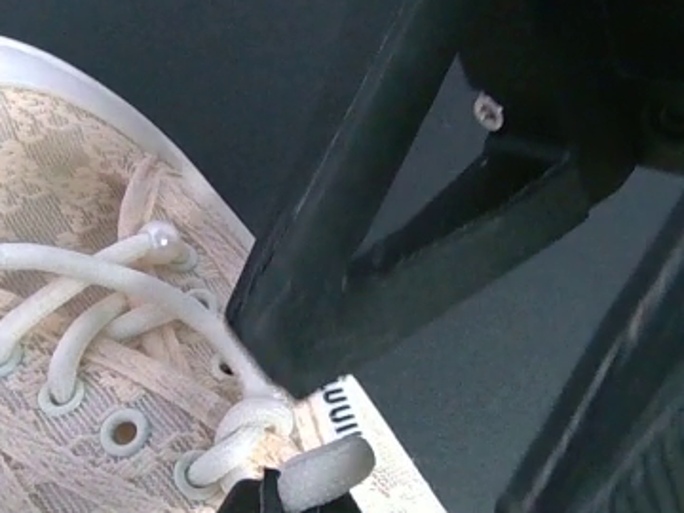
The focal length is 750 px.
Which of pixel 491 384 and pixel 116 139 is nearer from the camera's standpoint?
pixel 116 139

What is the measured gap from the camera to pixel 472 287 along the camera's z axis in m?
0.11

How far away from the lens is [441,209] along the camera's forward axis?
0.11 meters

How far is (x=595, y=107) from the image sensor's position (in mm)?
118

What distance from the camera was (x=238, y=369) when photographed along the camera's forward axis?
5.82 inches

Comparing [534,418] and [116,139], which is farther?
[534,418]

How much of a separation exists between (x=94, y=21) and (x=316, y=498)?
21.5 cm

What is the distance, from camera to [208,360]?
0.15 m

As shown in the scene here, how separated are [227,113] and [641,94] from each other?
156mm

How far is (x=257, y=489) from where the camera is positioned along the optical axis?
3.35 inches

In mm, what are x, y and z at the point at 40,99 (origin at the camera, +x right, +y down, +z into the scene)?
(-70, -36, 167)

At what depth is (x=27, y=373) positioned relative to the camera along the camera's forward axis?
0.14 metres

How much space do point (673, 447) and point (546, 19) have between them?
0.07 m

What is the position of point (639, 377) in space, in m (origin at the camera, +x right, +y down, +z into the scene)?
(0.020, 0.008, 0.053)

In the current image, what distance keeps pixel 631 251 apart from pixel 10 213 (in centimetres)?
21.3

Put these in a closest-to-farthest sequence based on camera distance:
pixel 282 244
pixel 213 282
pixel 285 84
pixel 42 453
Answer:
pixel 282 244, pixel 42 453, pixel 213 282, pixel 285 84

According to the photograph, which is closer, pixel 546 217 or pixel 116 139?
pixel 546 217

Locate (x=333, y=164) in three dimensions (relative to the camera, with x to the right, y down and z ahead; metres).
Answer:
(-0.001, -0.011, 0.086)

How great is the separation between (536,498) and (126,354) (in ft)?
0.34

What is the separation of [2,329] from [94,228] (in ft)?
0.14

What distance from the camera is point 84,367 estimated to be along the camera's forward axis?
0.14 metres

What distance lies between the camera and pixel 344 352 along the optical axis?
0.10 meters

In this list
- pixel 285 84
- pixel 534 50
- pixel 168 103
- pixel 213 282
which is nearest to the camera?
pixel 534 50
